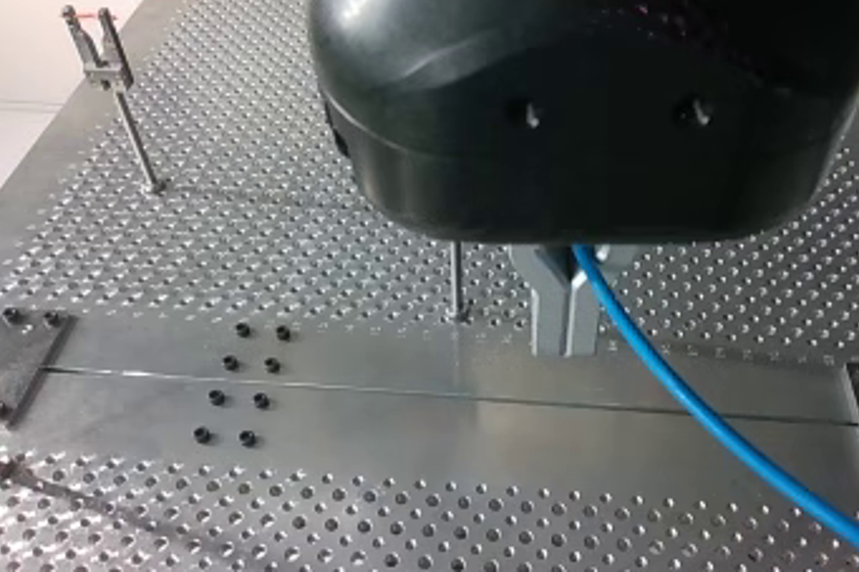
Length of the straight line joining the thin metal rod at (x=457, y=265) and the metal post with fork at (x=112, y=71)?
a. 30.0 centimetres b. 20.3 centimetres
a.
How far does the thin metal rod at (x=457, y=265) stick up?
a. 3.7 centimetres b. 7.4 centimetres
a.
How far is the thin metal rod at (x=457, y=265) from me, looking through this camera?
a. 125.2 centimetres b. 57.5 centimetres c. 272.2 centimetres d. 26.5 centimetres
b.
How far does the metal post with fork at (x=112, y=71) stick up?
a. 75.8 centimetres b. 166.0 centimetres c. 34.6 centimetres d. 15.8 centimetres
d.
